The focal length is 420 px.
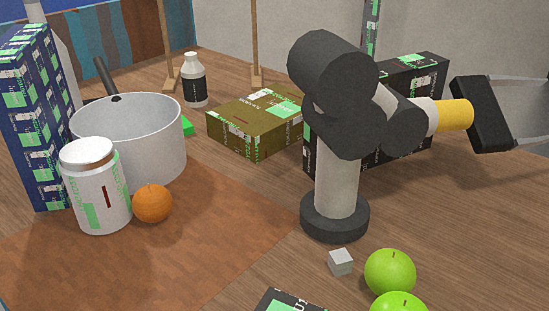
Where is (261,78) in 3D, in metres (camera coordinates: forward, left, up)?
(1.186, 0.037, 0.218)

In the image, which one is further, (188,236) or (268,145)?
(268,145)

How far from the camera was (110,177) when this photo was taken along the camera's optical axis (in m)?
0.634

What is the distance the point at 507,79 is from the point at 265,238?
1.686 feet

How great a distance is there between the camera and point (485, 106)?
711 millimetres

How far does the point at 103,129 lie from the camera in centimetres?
86.8

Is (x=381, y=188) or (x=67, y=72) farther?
(x=67, y=72)

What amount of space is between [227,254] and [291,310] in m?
0.196

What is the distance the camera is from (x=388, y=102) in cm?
60.7

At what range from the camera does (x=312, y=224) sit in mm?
651

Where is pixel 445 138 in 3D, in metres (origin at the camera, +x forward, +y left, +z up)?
(0.919, -0.373, 0.036)

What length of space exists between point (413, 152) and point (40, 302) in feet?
2.314

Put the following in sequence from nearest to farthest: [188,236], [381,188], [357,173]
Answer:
[357,173], [188,236], [381,188]

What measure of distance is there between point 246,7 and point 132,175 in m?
2.275

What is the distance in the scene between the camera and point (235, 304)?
56.8cm

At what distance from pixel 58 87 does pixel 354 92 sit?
539 millimetres

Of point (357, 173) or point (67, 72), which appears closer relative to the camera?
point (357, 173)

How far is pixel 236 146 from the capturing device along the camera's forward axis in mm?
870

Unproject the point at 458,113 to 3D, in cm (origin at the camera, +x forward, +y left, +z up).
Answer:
(68.3, -29.9, 6.8)

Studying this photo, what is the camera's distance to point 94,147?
25.13 inches

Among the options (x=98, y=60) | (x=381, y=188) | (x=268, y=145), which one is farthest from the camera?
(x=98, y=60)

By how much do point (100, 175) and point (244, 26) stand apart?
2.405 m

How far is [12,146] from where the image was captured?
0.657m
